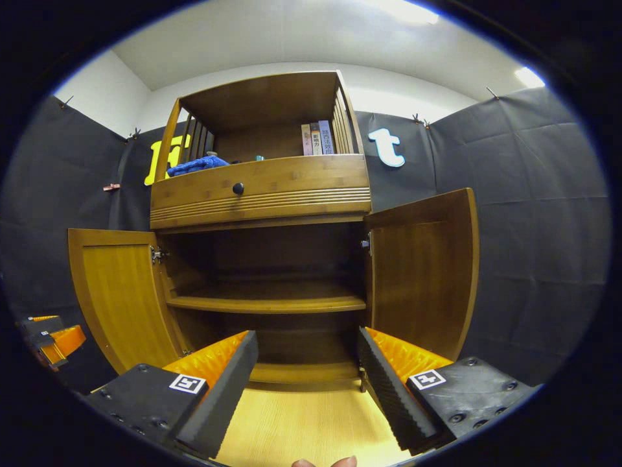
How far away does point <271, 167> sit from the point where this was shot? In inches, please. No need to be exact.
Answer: roughly 17 inches
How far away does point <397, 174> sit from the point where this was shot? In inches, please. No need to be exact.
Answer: roughly 40 inches
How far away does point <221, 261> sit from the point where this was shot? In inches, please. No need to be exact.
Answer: roughly 33 inches
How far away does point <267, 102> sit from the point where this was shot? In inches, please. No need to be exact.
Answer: roughly 25 inches
